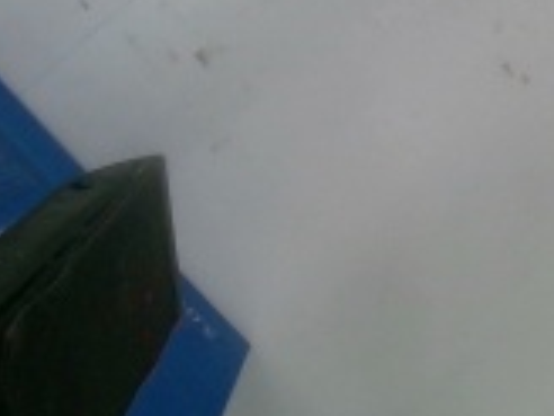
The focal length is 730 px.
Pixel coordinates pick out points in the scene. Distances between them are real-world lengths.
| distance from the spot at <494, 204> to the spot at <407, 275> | 5.4 cm |
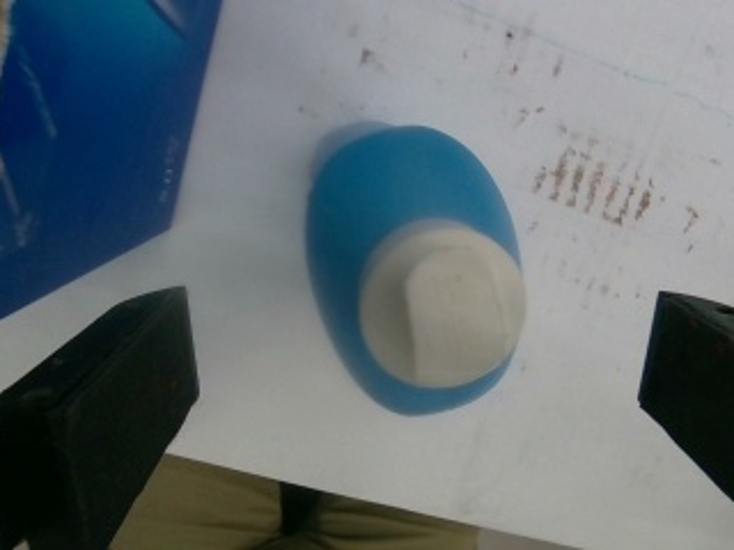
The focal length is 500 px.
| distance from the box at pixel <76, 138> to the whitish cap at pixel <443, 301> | 11.2 cm |
